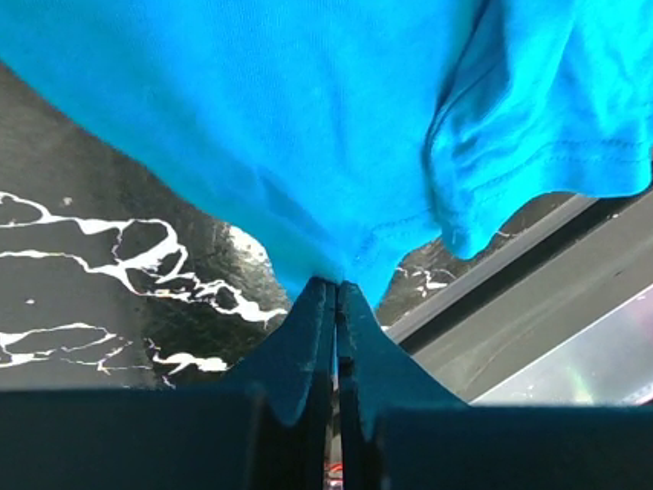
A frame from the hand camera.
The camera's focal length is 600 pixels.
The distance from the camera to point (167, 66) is 0.123 m.
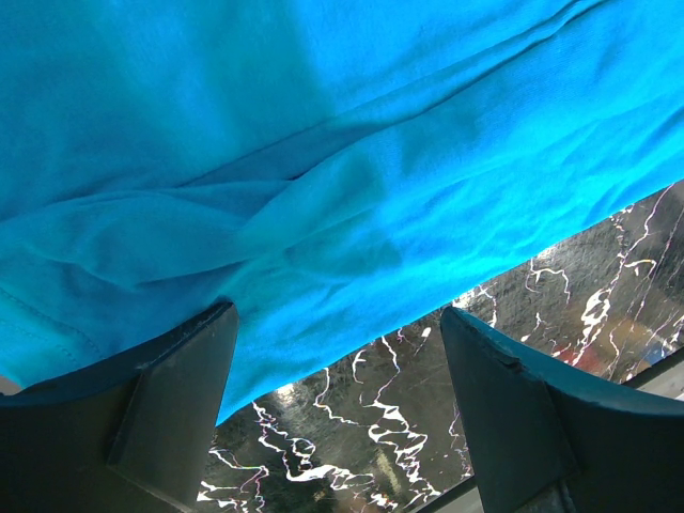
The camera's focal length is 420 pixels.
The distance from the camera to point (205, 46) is 0.099 m.
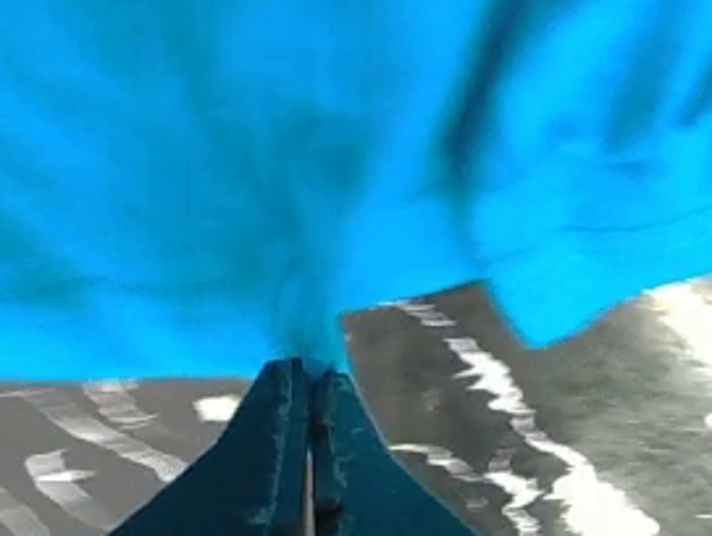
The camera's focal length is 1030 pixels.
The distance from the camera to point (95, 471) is 0.196 m.
